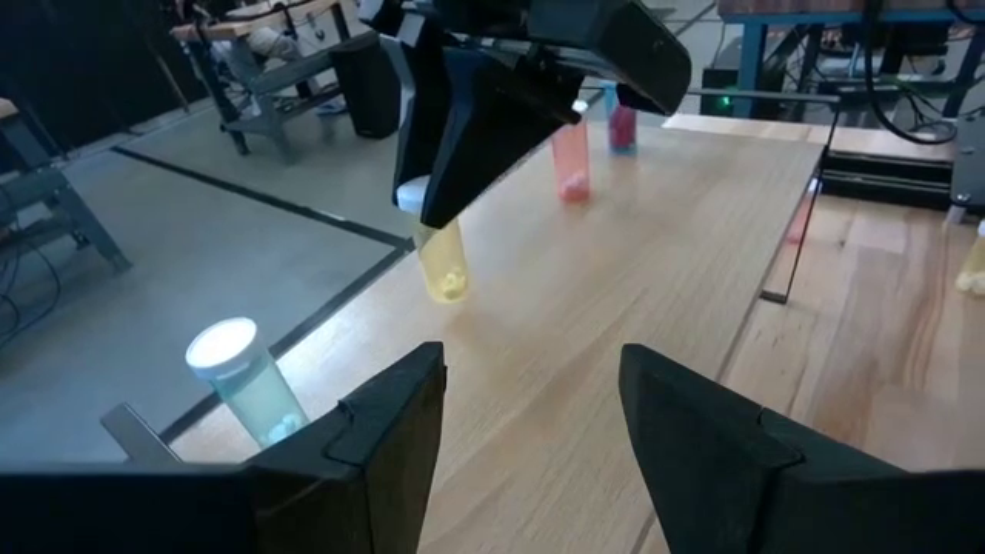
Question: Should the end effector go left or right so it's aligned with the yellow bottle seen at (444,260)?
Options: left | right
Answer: left

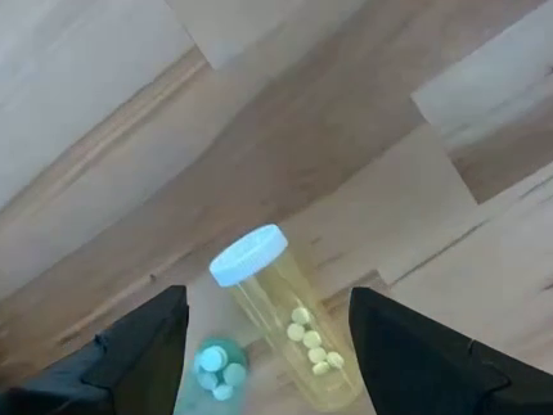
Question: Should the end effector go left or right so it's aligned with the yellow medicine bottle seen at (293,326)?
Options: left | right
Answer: right

